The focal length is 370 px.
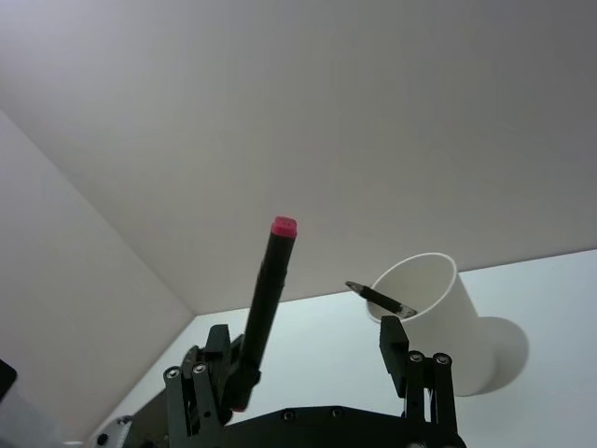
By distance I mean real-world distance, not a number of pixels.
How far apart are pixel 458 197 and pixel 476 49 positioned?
15.8 cm

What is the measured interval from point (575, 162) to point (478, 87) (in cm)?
11.4

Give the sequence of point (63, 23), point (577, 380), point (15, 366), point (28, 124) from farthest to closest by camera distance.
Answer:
point (28, 124)
point (15, 366)
point (63, 23)
point (577, 380)

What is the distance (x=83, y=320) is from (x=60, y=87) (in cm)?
46.0

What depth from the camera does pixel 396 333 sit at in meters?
0.159

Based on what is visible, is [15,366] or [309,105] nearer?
[309,105]

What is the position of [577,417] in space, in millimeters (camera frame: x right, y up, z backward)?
(214, -147, -277)

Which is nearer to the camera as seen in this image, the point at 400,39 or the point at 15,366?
the point at 400,39

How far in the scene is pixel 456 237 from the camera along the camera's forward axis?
0.449 meters

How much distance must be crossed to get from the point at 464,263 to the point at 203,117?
401 millimetres

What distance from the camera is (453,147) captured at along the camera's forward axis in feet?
1.247

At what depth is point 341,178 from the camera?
47.4 centimetres

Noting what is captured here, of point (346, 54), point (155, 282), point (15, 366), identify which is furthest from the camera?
point (155, 282)

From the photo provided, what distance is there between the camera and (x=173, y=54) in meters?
0.469

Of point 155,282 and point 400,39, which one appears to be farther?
point 155,282

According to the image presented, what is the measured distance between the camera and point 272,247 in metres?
0.177

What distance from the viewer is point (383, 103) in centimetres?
38.4

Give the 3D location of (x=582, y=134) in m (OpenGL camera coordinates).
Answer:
(0.251, 0.078, -0.318)

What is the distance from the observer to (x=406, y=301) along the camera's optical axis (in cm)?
35.9

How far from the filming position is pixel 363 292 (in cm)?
33.1

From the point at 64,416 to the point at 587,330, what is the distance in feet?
2.800

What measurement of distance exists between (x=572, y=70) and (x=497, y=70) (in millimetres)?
54

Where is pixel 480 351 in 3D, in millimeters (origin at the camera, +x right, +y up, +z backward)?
(161, -111, -318)
